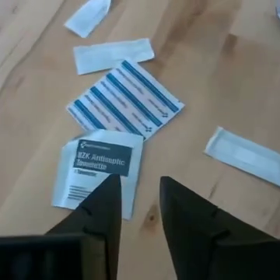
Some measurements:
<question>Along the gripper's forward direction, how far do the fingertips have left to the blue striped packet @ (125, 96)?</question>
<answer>3.5 in</answer>
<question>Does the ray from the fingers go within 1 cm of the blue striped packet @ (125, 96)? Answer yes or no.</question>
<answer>no</answer>
